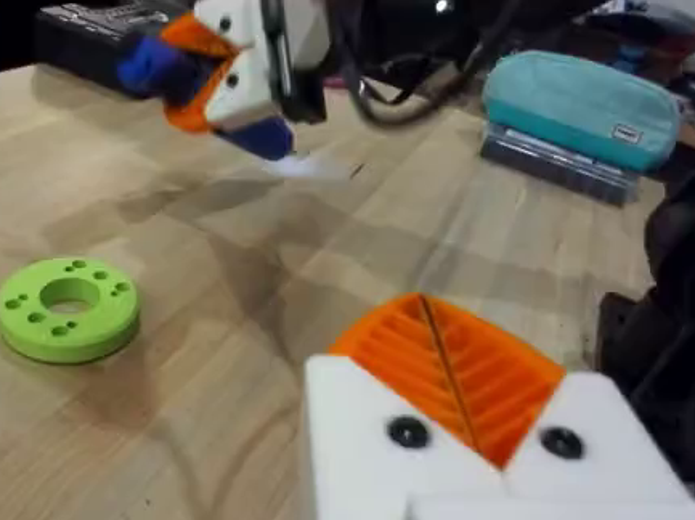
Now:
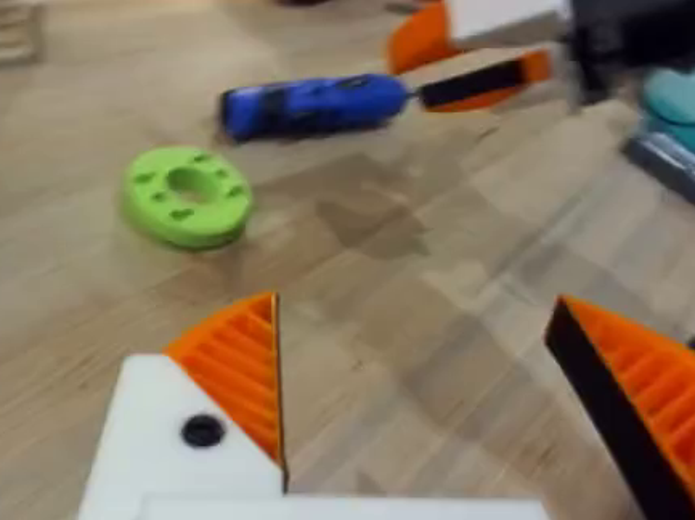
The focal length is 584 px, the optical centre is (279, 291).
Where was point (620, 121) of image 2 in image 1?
[473, 130]
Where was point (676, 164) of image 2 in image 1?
[531, 154]
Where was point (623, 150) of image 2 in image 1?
[483, 154]
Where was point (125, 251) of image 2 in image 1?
[10, 386]
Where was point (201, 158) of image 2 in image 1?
[75, 264]
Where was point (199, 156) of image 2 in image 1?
[73, 263]
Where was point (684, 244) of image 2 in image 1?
[564, 220]
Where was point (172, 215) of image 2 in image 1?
[55, 333]
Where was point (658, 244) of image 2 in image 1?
[542, 227]
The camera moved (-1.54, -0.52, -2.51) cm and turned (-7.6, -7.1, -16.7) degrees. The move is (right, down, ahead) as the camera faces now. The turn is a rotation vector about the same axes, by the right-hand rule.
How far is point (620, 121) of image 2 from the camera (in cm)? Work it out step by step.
In image 1: (473, 130)
Lens distortion: small
With the camera's turn undone = (473, 130) rotated by (7.6, 7.1, 16.7) degrees = (621, 114)
Shift in y = 114 - 121 = -7 px, too small to triangulate
Depth by eye ≈ 80.0 cm
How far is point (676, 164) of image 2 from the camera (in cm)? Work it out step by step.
In image 1: (531, 154)
Lens distortion: small
With the camera's turn undone = (531, 154) rotated by (7.6, 7.1, 16.7) degrees = (676, 157)
Shift in y = 157 - 164 = -7 px, too small to triangulate
Depth by eye ≈ 69.9 cm
